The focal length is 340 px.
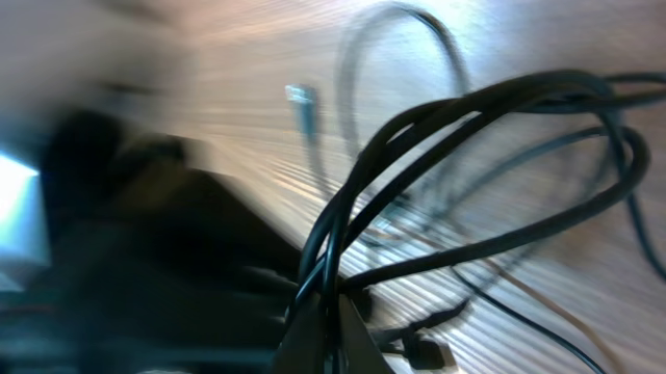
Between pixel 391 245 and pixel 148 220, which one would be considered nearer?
pixel 148 220

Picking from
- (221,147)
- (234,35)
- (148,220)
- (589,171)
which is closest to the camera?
(148,220)

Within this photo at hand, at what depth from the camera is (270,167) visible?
1.198ft

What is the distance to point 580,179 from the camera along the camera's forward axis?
14.8 cm

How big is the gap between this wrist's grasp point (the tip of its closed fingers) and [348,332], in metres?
0.027

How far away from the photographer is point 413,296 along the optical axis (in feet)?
0.793

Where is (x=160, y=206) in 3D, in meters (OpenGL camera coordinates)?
(-0.056, -0.007, -0.111)

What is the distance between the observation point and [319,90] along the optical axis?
27.4 cm

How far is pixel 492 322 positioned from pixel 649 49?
0.497ft

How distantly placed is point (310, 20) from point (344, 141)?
0.099 m

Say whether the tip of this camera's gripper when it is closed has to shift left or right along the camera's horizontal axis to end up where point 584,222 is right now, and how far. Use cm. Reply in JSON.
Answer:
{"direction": "right", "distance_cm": 11.4}

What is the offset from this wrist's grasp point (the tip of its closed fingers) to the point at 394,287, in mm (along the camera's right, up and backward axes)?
(49, -42, -159)

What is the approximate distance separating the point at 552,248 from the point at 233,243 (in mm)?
150

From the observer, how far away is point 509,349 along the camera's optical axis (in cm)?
19.2

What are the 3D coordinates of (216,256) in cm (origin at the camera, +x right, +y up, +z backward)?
(-3.9, -2.4, -11.6)

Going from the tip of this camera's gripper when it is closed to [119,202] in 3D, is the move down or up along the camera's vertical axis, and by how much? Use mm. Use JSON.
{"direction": "up", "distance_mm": 30}

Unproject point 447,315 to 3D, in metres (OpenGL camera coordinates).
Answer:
(0.078, -0.085, -0.221)

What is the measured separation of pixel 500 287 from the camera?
0.189 metres

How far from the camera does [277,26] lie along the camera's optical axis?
0.299 metres

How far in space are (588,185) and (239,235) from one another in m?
0.148

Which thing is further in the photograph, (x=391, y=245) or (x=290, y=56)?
(x=290, y=56)

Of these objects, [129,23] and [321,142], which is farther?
[129,23]

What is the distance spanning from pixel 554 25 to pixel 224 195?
0.154m

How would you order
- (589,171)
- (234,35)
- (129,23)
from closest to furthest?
(589,171), (234,35), (129,23)

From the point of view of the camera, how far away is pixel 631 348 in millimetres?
147

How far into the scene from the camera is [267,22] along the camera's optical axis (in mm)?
309

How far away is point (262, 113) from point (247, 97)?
1.43 inches
